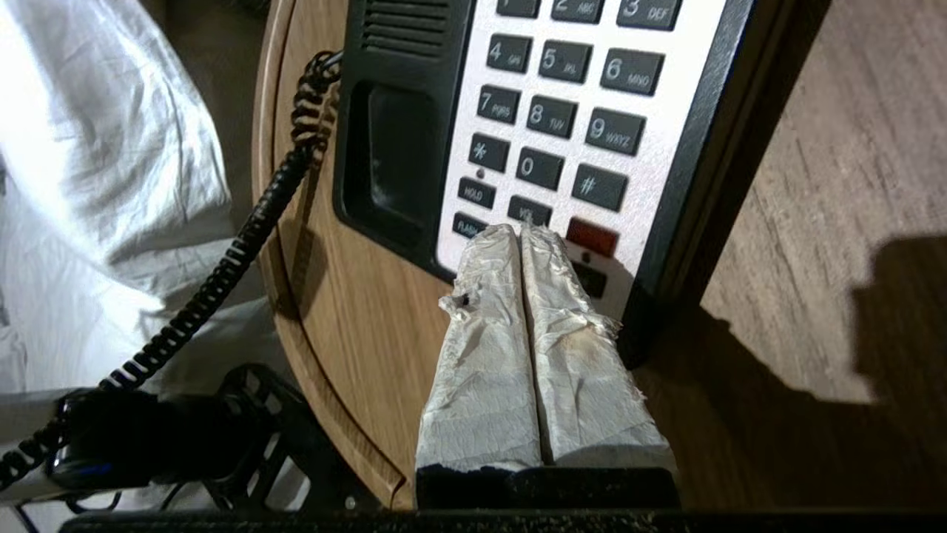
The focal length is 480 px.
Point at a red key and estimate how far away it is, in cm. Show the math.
Position in the image: (592, 237)
Opposite edges: (568, 228), (616, 247)
Span in pixels = sqrt((616 - 568)^2 + (247 - 228)^2) = 52 px
Physical span: about 1.4 cm
Distance from the camera = focal length * physical span / span in pixels = 480 * 1.4 / 52 = 12.9 cm
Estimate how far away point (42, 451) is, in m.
0.340
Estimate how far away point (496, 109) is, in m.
0.142
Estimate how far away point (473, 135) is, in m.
0.149
